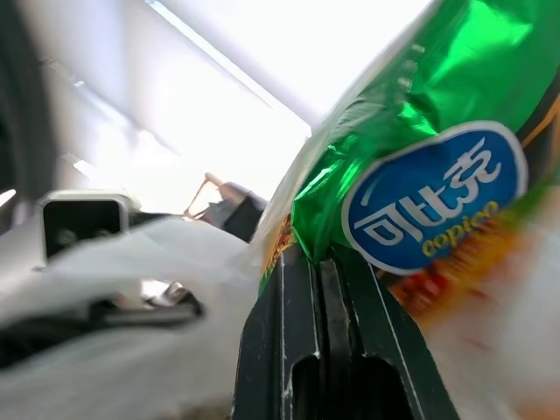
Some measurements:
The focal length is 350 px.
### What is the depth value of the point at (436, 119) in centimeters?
8.8

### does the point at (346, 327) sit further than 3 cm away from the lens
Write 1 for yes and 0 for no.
1

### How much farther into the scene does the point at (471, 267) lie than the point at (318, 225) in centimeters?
2.2

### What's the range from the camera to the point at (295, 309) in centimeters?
6.6

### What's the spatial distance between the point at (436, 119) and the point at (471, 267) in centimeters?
5.2

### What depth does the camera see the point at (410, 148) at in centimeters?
9.0

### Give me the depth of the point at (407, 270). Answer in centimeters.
10.8

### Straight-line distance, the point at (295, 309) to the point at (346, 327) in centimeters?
1.0

